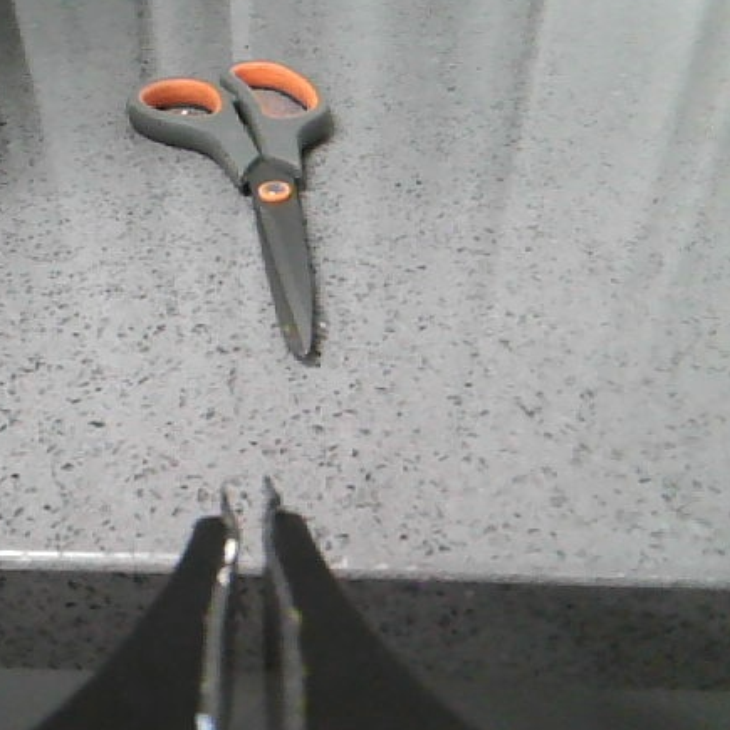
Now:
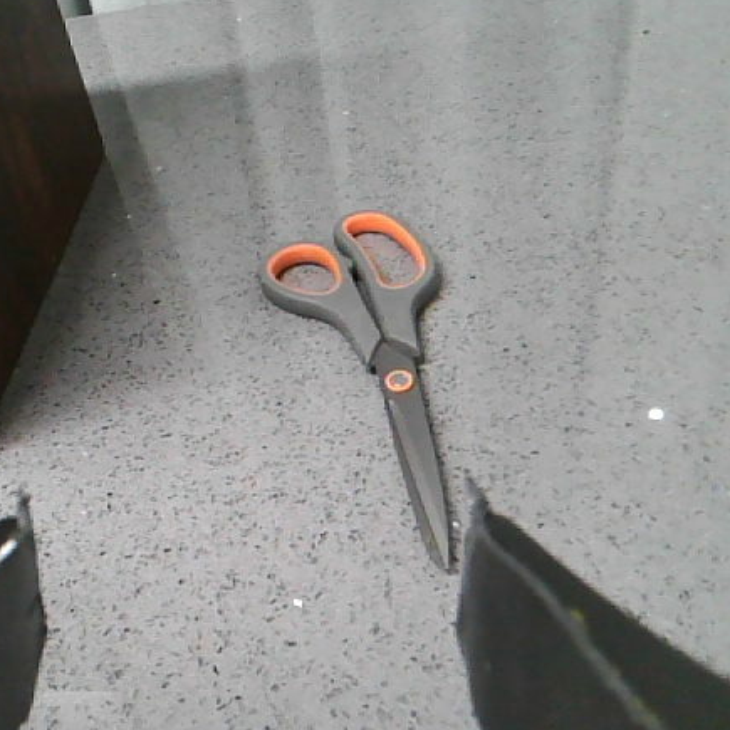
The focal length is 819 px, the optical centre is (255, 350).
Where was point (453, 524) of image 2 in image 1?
[320, 323]
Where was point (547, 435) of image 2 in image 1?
[437, 254]
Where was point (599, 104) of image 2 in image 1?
[512, 17]
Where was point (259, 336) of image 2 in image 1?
[118, 158]
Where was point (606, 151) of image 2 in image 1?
[517, 49]
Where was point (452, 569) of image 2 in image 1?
[312, 362]
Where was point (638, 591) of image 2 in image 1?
[533, 389]
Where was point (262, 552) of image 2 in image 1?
[80, 340]
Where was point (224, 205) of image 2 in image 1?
[101, 58]
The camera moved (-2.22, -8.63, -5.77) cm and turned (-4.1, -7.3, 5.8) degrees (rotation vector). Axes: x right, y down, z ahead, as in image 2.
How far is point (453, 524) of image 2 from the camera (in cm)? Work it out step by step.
Same point in image 1: (320, 323)
Lens distortion: small
With the camera's turn undone = (320, 323) rotated by (4.1, 7.3, -5.8) degrees = (421, 251)
Shift in y = 251 − 524 = -273 px
Pixels from centre = 251 − 350 = -99 px
Depth = (focal length × move down − pixels from centre × move ahead) / shift = (819 × (-8.63) − (-99) × (-5.77)) / (-273) = (-7067.97 − 571.23) / (-273) = -7639.2 / (-273) = 28.0 cm
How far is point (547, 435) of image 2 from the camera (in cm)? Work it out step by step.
Same point in image 1: (437, 254)
Lens distortion: small
With the camera's turn undone = (437, 254) rotated by (4.1, 7.3, -5.8) degrees = (539, 165)
Shift in y = 165 − 435 = -270 px
Pixels from centre = 165 − 350 = -185 px
Depth = (focal length × move down − pixels from centre × move ahead) / shift = (819 × (-8.63) − (-185) × (-5.77)) / (-270) = (-7067.97 − 1067.45) / (-270) = -8135.42 / (-270) = 30.1 cm
